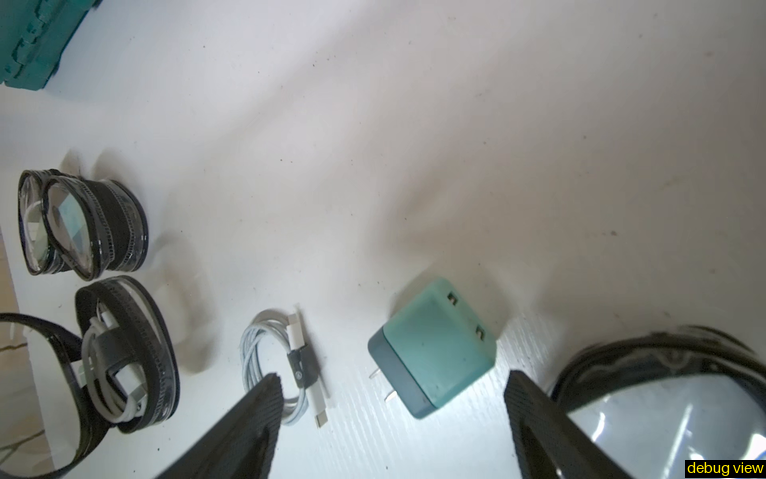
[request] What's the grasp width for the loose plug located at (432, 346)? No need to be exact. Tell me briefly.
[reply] The loose plug located at (432, 346): about 51 millimetres.
